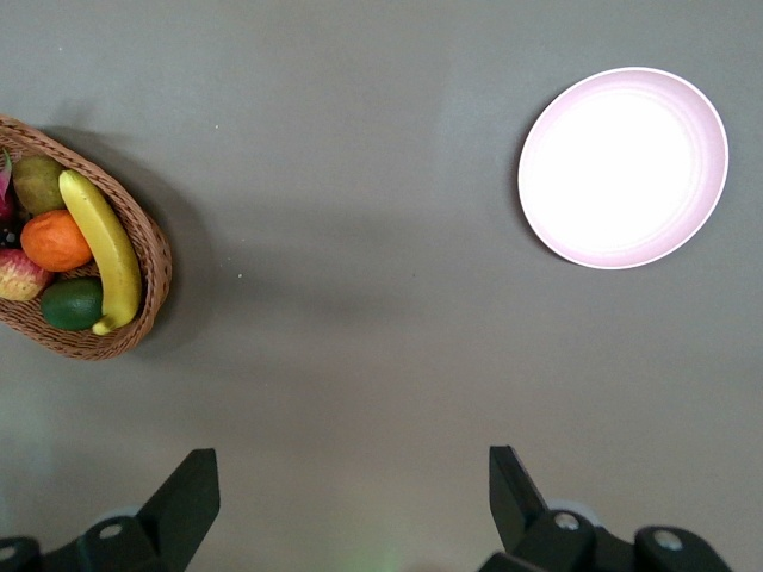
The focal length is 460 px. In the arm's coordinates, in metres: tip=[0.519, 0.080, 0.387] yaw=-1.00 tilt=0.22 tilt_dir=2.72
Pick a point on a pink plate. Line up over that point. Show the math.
Pink plate: at (624, 163)
Spot straight below the gripper: (433, 262)
Gap right in the picture ≈ 0.196 m
Gap up in the picture ≈ 0.109 m
Picture right, in the arm's axes = (cos(yaw), sin(yaw)) = (cos(-1.00), sin(-1.00)) = (0.540, -0.841)
Picture up, in the arm's axes = (-sin(yaw), cos(yaw)) = (0.841, 0.540)
Move = gap right × picture right + gap up × picture up = 0.196 × (0.540, -0.841) + 0.109 × (0.841, 0.540) = (0.198, -0.106) m
Goal = tip + move = (0.519, 0.080) + (0.198, -0.106) = (0.717, -0.026) m
Length of the move = √(0.198² + (-0.106)²) = 0.225 m
Lined up before moving (within 0.02 m)? 0.225 ≥ 0.02, so no
